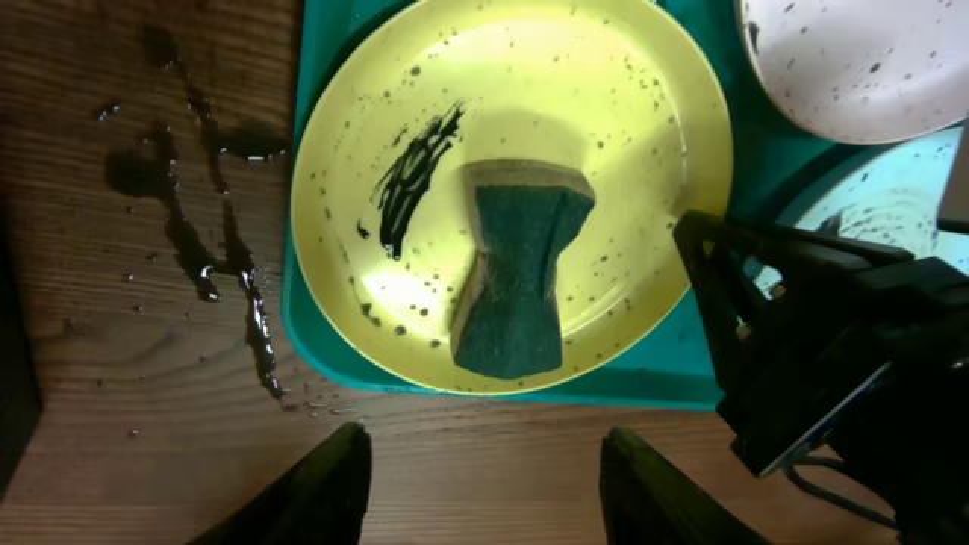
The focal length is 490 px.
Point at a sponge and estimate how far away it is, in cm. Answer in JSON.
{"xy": [530, 196], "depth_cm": 19.2}
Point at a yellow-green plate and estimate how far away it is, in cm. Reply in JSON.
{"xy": [580, 80], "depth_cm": 19.9}
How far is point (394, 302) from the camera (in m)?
0.23
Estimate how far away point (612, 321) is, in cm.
25.7
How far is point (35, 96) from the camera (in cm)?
17.1
